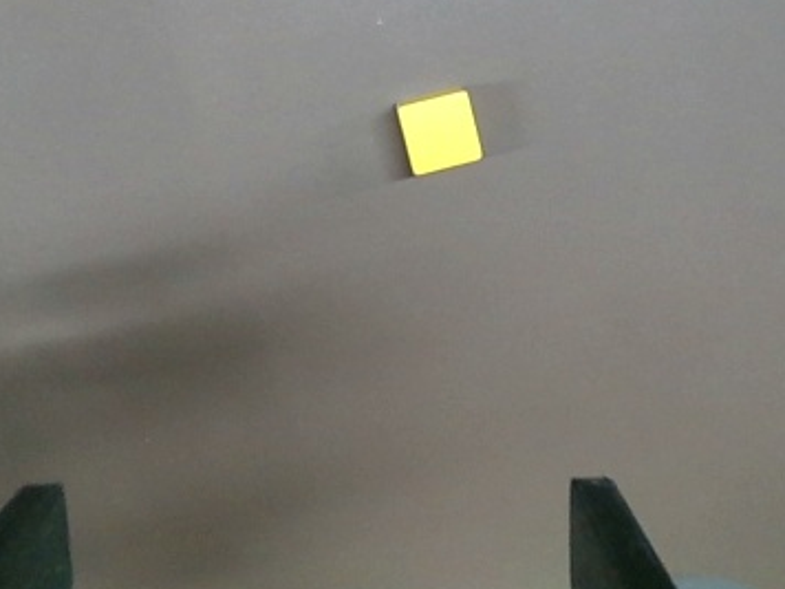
How wide must the gripper open to fit around the yellow block? -> 0.05 m.
Find the depth of the yellow block. -> 0.60 m.
